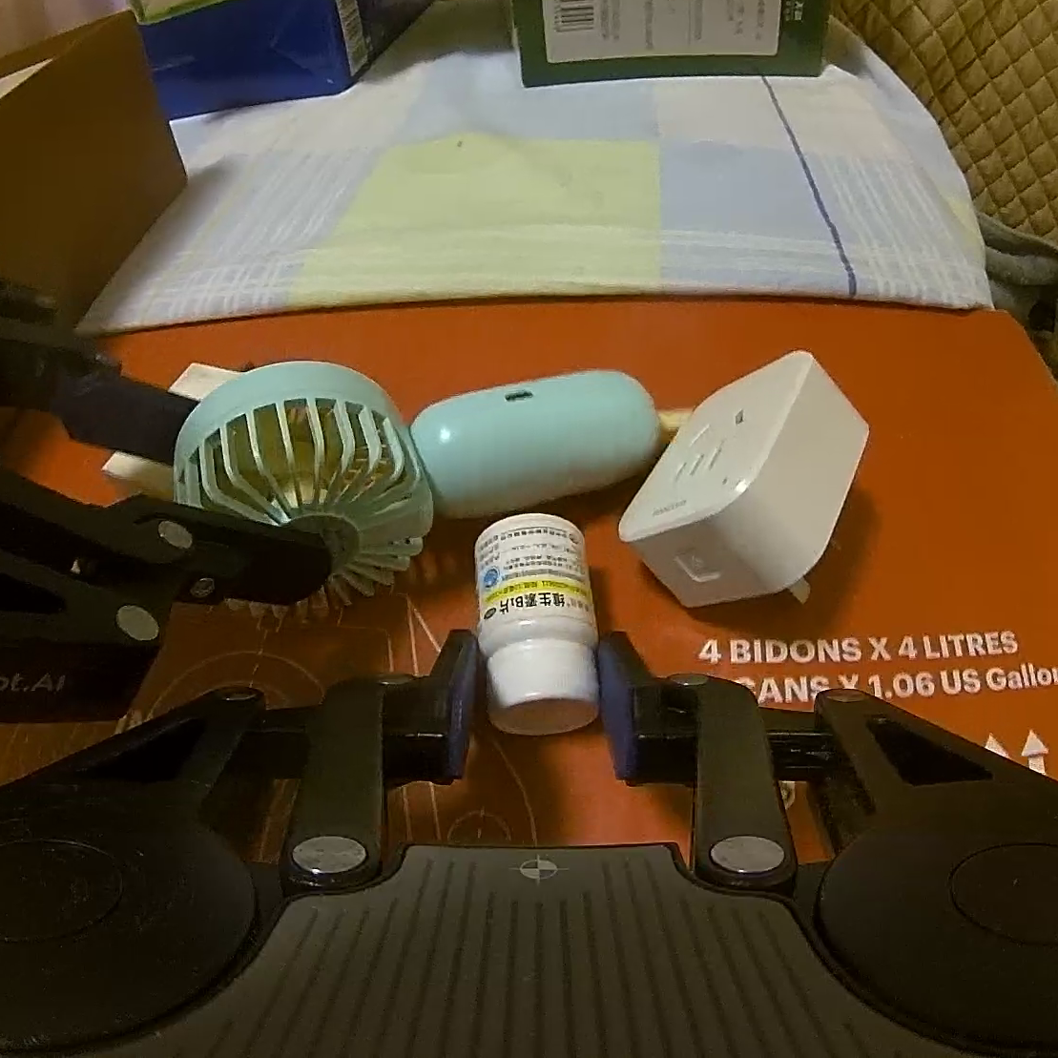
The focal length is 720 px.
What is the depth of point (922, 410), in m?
0.203
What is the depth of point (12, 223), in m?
0.216
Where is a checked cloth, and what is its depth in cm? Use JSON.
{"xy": [540, 200], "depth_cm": 28.4}
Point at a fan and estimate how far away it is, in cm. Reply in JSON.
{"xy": [301, 467], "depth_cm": 13.8}
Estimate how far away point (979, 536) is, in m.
0.172
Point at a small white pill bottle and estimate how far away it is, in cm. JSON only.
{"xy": [535, 582], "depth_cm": 13.2}
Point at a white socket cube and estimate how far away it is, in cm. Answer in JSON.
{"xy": [740, 487], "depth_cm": 13.2}
